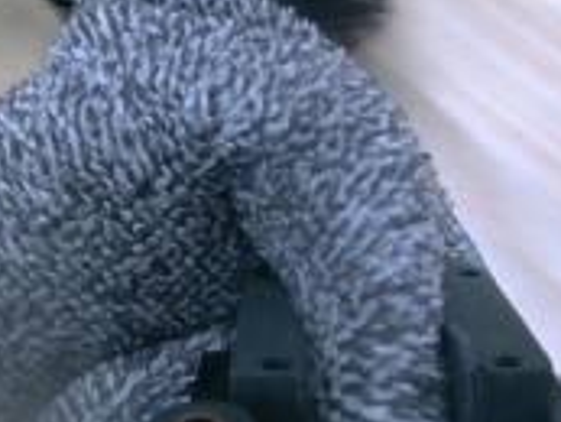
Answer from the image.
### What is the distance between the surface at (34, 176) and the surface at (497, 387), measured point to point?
About 5.9cm

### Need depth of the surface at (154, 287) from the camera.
About 9.2cm

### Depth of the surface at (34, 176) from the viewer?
About 8.7cm

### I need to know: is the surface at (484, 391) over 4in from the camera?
Nope

